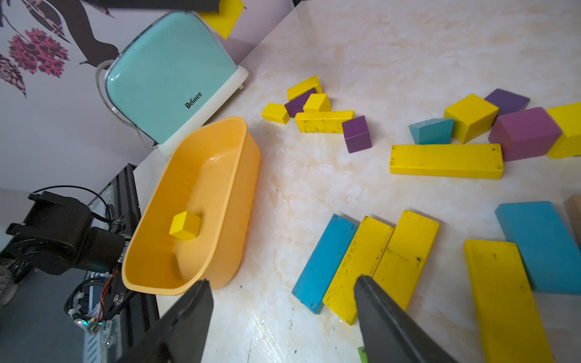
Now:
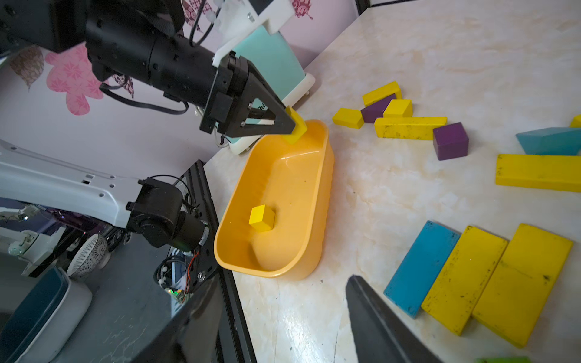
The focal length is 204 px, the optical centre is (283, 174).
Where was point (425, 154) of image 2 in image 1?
[339, 148]
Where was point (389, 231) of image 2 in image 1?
[304, 227]
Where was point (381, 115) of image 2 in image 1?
[301, 110]
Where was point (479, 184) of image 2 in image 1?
[379, 174]
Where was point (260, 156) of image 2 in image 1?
[184, 158]
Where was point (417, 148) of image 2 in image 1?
[332, 142]
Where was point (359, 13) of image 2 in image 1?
[294, 5]
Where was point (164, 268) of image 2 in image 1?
[80, 294]
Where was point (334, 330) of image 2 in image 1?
[249, 337]
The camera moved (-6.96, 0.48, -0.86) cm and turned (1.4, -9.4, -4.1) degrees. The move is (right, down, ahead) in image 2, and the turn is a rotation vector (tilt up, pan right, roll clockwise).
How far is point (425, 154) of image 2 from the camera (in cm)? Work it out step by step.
Same point in image 1: (339, 148)
Lens distortion: small
With the camera's turn undone = (339, 148) rotated by (-1.4, 9.4, 4.1) degrees = (379, 157)
Shift in x = 379 - 425 = -46 px
Pixels from centre = 379 - 283 = 96 px
Depth = (focal length · move right - pixels from centre · move ahead) / shift = (204 · (-6.96) - 96 · (-0.86)) / (-46) = (-1419.84 - (-82.56)) / (-46) = -1337.28 / (-46) = 29.1 cm
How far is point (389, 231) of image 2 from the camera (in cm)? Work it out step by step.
Same point in image 1: (304, 227)
Lens distortion: small
With the camera's turn undone = (304, 227) rotated by (-1.4, 9.4, 4.1) degrees = (335, 237)
Shift in x = 335 - 389 = -54 px
Pixels from centre = 335 - 283 = 52 px
Depth = (focal length · move right - pixels from centre · move ahead) / shift = (204 · (-6.96) - 52 · (-0.86)) / (-54) = (-1419.84 - (-44.72)) / (-54) = -1375.12 / (-54) = 25.5 cm
